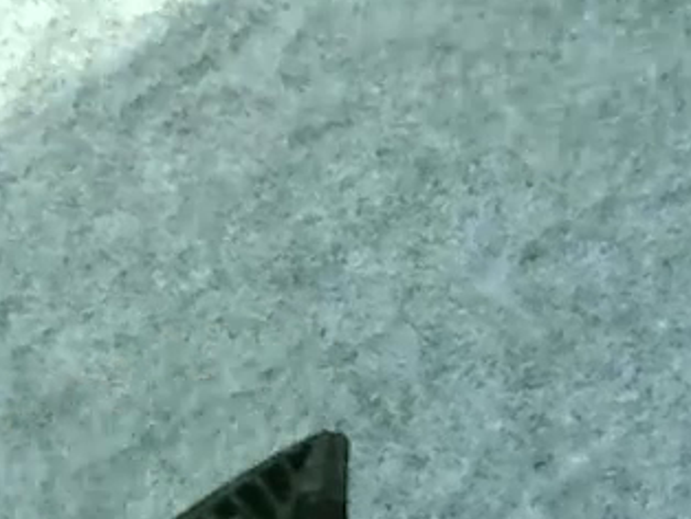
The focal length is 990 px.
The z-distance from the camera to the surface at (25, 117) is 19.0 cm.
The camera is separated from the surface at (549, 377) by 17.3 cm.
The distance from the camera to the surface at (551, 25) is 17.3 cm.
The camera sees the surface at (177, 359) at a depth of 18.4 cm.
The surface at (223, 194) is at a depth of 18.3 cm.
